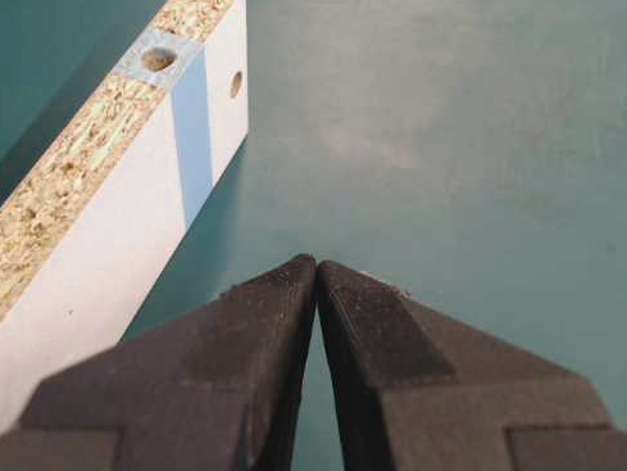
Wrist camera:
Depth reading at the board at (92,263)? In inches, please. Reply in plain English. 7.0 inches or so.
Depth reading at the surface at (176,308)? In inches, please. Reply in plain English. 8.4 inches or so.
Depth reading at the surface at (568,428)? In inches, please. Reply in plain English. 2.9 inches or so.
Depth reading at the surface at (404,404)? In inches, please. Reply in plain English. 3.0 inches or so.
Depth reading at the surface at (436,1)? In inches, please. Reply in plain English. 11.6 inches or so.
Depth reading at the surface at (575,325)? In inches, please. Reply in plain English. 8.6 inches or so.
Next, the distance between the board at (92,263) and the surface at (568,428). In inches, please. Reply in plain English. About 5.0 inches.
From this vantage point, how far off is the surface at (384,95)? In inches, please. Reply in plain English. Approximately 10.5 inches.
